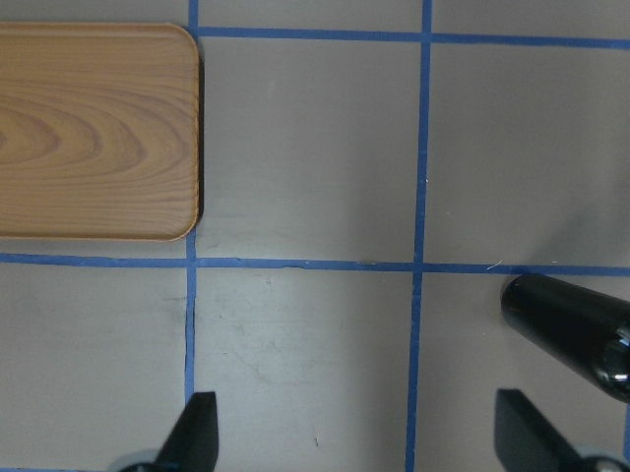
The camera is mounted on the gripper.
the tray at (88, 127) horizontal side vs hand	Left.
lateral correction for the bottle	Right by 18.4 cm.
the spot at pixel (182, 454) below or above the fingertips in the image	Below.
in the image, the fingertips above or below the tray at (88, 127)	Below.
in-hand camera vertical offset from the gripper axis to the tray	Up by 13.9 cm.
